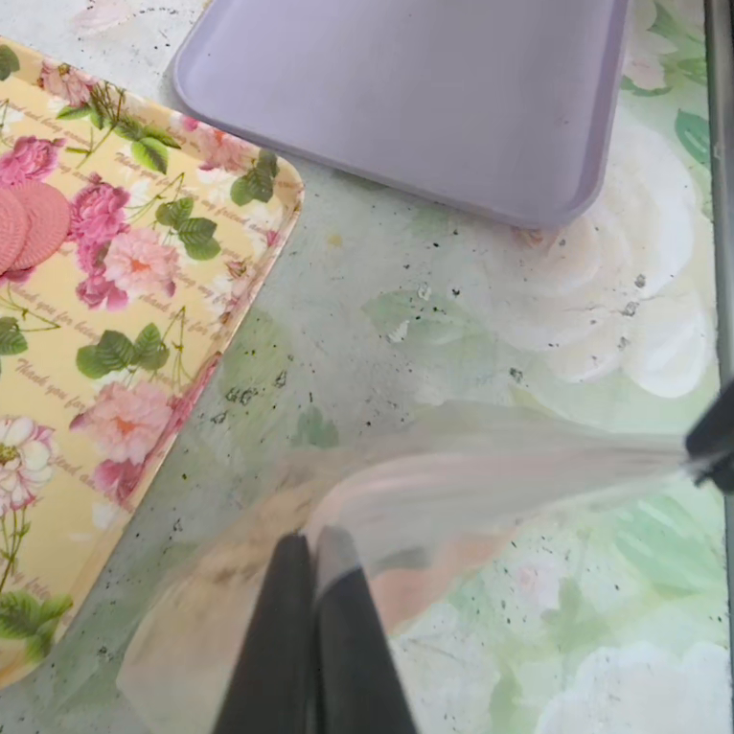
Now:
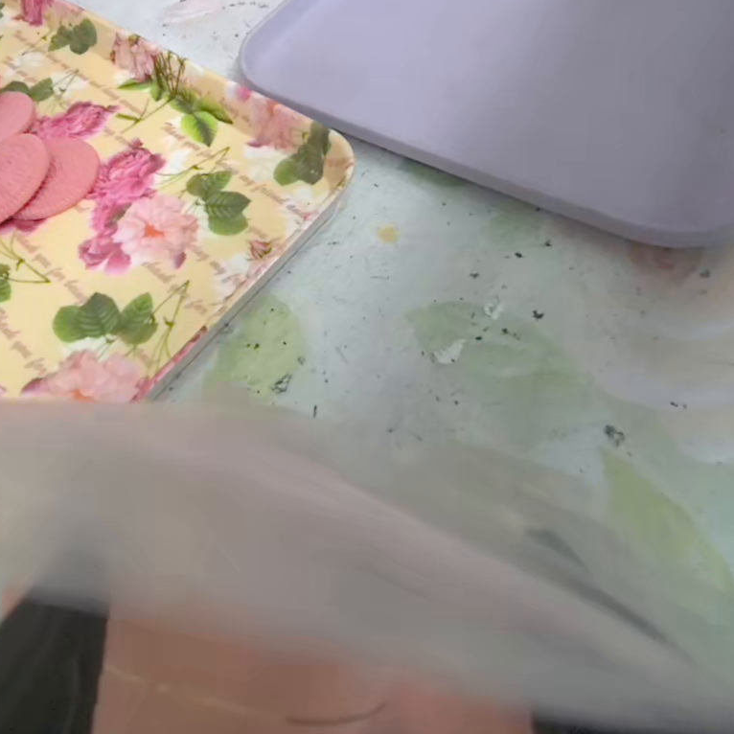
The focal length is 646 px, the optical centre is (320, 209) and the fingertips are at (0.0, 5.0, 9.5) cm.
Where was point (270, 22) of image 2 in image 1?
[193, 38]
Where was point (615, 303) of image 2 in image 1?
[506, 274]
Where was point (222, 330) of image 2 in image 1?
[228, 346]
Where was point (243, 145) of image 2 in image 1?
[196, 169]
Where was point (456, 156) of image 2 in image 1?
[381, 170]
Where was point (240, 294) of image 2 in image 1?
[238, 315]
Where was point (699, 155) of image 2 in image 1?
[552, 146]
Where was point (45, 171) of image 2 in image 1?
[25, 224]
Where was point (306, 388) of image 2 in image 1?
[300, 380]
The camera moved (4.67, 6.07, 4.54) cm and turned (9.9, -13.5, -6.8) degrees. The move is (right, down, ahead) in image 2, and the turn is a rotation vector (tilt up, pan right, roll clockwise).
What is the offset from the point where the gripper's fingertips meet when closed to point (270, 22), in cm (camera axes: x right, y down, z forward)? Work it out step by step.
In image 1: (193, 38)
Lens distortion: small
Without the rotation = (193, 38) rotated by (-9.9, 13.5, 6.8) degrees = (362, 151)
Parallax in y = 151 − 22 = 129 px
Pixels from centre = 151 − 209 = -58 px
Depth = (focal length × move down − pixels from centre × move ahead) ÷ parallax = (646 × 6.07 − (-58) × 4.54) ÷ 129 = (3921.22 − (-263.32)) ÷ 129 = 4184.54 ÷ 129 = 32.4 cm
Right of the camera ≈ -2.5 cm
Down from the camera ≈ -8.8 cm
From the fingertips = (right, down, depth) − fingertips = (-2.5, -8.8, 32.4) − (0.0, 5.0, 9.5) = (-2.5, -13.8, 22.9) cm
Is that point where the fingertips would close? no
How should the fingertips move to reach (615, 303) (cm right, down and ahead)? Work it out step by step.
In image 1: (506, 274)
Lens distortion: small
Without the rotation = (506, 274) rotated by (-9.9, 13.5, 6.8) degrees = (680, 439)
Parallax in y = 439 − 303 = 136 px
Pixels from centre = 439 − 209 = 230 px
Depth = (focal length × move down − pixels from centre × move ahead) ÷ parallax = (646 × 6.07 − 230 × 4.54) ÷ 136 = (3921.22 − 1044.2) ÷ 136 = 2877.02 ÷ 136 = 21.2 cm
Right of the camera ≈ 9.7 cm
Down from the camera ≈ 2.9 cm
From the fingertips = (right, down, depth) − fingertips = (9.7, 2.9, 21.2) − (0.0, 5.0, 9.5) = (9.7, -2.1, 11.7) cm
Is that point where the fingertips would close? no
